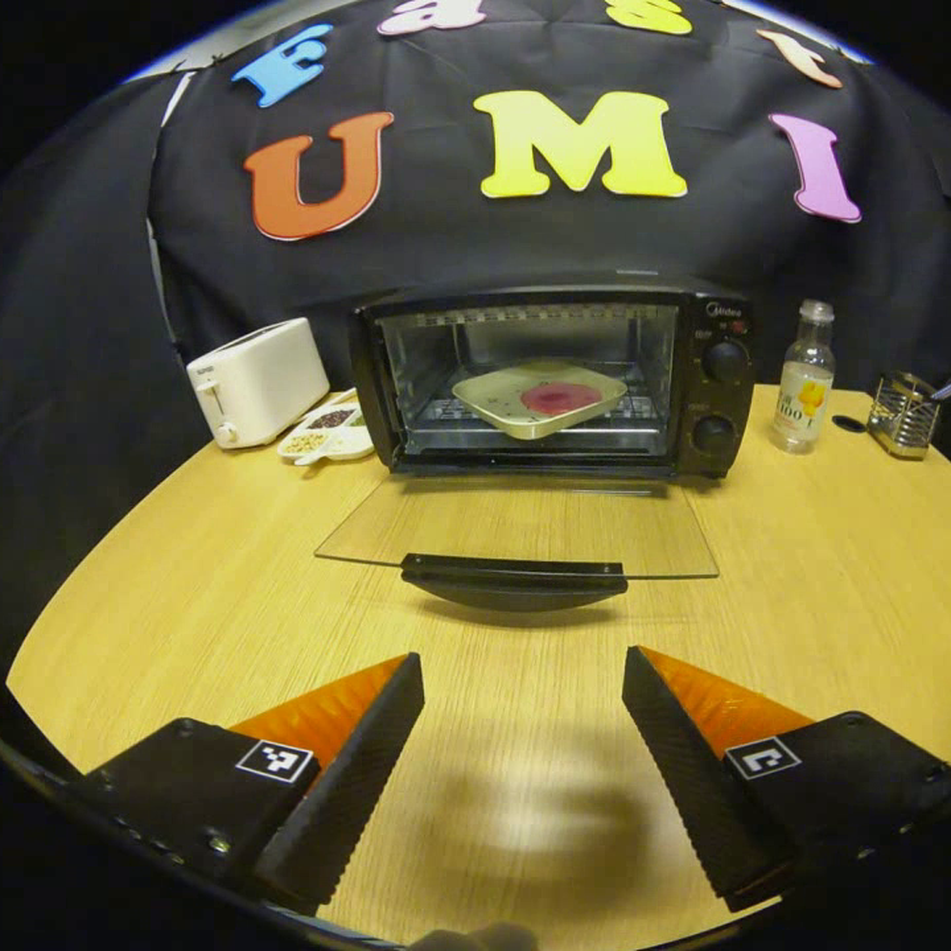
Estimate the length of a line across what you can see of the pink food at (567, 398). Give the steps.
Physical span ≈ 7.7 cm
Edge pixels: (521, 398), (600, 398)
Span in the image = 600 - 521 = 79 px
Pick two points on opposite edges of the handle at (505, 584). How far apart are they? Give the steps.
Physical span ≈ 13.3 cm
Edge pixels: (404, 579), (625, 590)
Span in the image = sqrt((625 - 404)^2 + (590 - 579)^2) = 221 px
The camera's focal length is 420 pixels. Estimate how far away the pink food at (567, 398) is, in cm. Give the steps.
Distance = focal length * physical span / span in the image = 420 * 7.7 / 79 = 40.9 cm
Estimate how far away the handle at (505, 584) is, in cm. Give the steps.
Distance = focal length * physical span / span in the image = 420 * 13.3 / 221 = 25.3 cm
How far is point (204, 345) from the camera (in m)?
0.621
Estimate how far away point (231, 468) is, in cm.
46.3
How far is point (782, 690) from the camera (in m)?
0.185
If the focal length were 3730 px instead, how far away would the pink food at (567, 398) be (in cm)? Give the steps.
Distance = focal length * physical span / span in the image = 3730 * 7.7 / 79 = 363.6 cm
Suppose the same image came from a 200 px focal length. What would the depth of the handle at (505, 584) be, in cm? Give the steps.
Distance = focal length * physical span / span in the image = 200 * 13.3 / 221 = 12.0 cm
